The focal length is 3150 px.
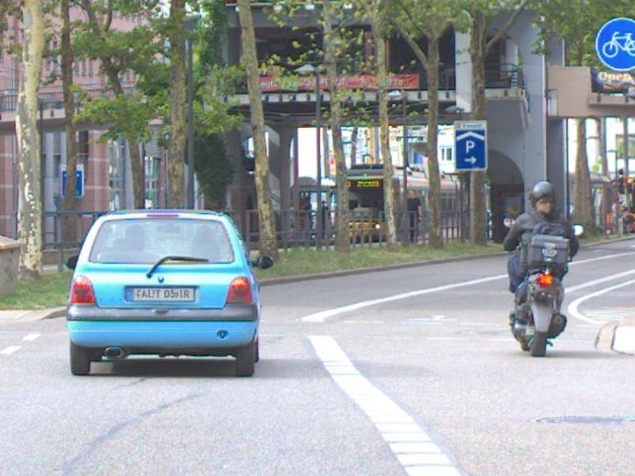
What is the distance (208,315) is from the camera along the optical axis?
997 inches

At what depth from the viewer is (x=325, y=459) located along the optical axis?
17.1m

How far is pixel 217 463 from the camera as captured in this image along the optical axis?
16.8 meters

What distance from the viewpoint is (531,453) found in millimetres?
17402

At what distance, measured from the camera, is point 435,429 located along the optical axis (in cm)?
1899

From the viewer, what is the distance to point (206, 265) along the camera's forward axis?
25.4 metres

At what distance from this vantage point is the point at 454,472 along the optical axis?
16.2 metres

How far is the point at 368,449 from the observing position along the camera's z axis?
17664 mm
